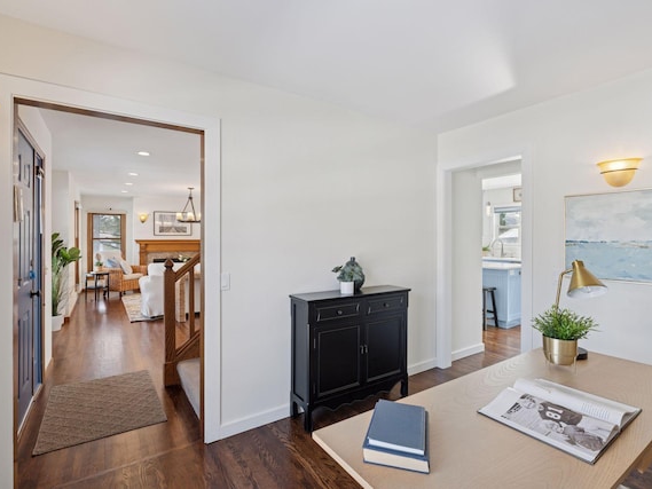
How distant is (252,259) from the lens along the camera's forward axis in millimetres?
2649

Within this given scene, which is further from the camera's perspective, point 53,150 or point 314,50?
point 53,150

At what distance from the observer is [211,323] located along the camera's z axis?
96.7 inches

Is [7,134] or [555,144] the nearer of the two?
[7,134]

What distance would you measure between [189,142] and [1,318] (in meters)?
2.92

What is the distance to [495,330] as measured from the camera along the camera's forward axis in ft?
17.3

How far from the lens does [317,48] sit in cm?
215

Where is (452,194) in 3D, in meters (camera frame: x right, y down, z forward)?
(1.42, -0.56, 3.95)

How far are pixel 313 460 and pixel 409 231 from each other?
88.1 inches

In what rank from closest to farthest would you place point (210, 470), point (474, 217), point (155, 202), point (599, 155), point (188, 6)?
point (188, 6), point (210, 470), point (599, 155), point (474, 217), point (155, 202)

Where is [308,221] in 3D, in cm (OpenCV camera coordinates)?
(-14, -19, 293)

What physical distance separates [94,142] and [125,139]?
52 centimetres

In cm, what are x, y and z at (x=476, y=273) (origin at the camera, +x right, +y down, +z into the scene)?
(185, 35, 434)

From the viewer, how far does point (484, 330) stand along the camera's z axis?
5268 millimetres

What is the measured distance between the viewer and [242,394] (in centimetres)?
261

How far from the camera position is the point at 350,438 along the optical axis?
115 cm

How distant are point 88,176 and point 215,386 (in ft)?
19.9

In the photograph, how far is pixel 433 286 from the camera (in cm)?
383

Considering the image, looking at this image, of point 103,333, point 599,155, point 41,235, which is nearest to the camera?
point 599,155

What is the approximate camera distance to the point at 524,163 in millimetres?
3042

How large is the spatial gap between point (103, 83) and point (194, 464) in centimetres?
236

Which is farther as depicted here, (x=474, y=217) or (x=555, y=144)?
(x=474, y=217)

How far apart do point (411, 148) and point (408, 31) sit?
1.76 meters
